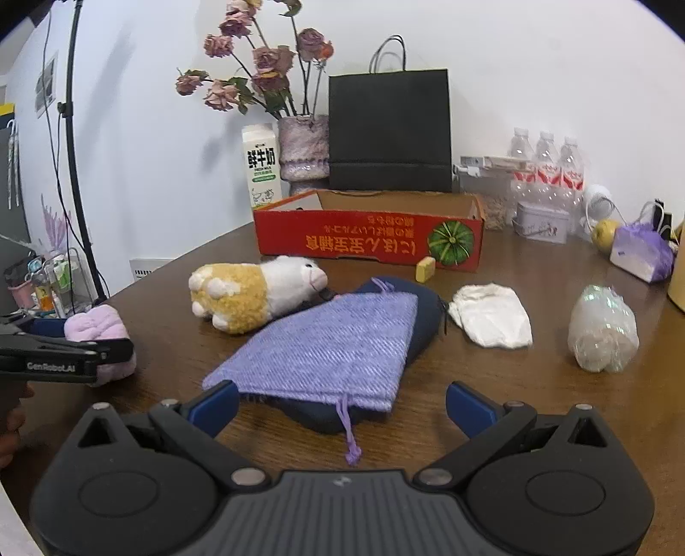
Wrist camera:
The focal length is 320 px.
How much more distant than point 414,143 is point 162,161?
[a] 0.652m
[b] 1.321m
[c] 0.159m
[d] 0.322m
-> [d]
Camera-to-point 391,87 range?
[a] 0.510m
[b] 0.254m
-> [a]
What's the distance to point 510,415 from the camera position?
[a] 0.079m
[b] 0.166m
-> [a]
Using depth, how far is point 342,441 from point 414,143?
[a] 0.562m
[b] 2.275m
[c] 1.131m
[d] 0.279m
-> [a]
